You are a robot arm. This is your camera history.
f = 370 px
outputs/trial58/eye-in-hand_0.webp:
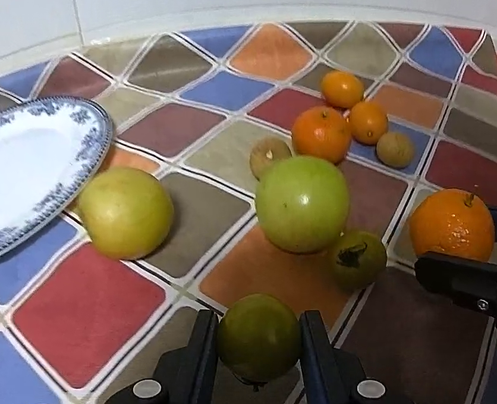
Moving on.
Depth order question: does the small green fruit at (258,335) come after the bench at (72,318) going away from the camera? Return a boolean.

false

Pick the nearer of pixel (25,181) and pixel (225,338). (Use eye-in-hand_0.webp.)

pixel (225,338)

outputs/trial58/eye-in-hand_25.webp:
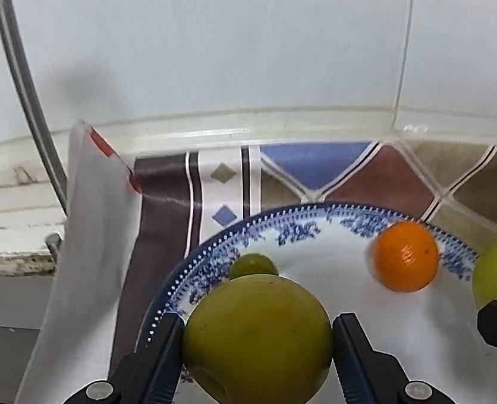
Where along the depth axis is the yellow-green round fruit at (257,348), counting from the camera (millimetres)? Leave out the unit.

95

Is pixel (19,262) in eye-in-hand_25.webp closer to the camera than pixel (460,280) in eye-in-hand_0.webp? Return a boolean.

false

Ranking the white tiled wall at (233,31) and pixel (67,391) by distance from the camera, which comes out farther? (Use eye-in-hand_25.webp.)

white tiled wall at (233,31)

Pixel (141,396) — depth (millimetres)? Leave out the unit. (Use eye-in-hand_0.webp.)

70

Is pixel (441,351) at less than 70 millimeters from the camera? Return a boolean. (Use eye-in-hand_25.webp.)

false

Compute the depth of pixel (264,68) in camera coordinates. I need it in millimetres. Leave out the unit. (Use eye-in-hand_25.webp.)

240

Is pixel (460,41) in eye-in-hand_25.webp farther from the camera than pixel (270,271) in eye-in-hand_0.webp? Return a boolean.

true

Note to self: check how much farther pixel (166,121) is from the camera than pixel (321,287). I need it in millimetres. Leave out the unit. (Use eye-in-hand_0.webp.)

119

